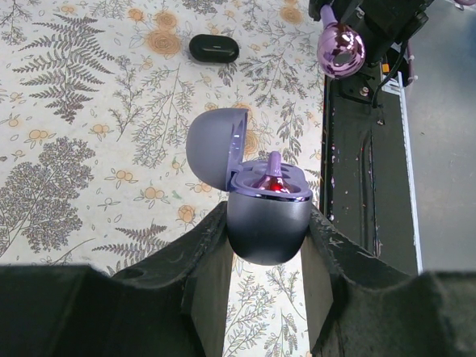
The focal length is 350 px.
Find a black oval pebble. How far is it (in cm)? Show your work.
Position in the image: (211, 48)
Opposite edges: (189, 47), (239, 51)
Size in pixels = sqrt((239 - 189)^2 + (51 - 47)^2) = 50 px
Real size ≈ 6.6 cm
Distance from the camera = focal length * real size / size in pixels = 350 * 6.6 / 50 = 46.2 cm
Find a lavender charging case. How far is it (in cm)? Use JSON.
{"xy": [268, 215], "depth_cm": 10.3}
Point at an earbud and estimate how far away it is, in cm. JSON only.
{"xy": [339, 45], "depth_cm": 11.0}
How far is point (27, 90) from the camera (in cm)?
37.5
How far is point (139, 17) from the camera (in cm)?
46.5
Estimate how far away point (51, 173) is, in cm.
34.7
